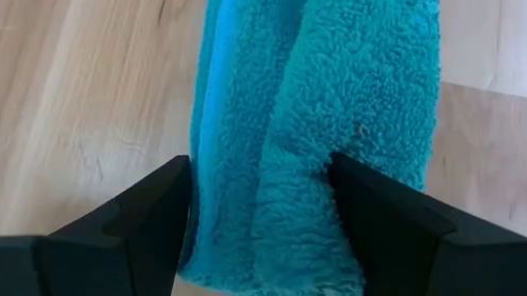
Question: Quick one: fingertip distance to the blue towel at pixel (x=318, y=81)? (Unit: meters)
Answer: 0.034 meters

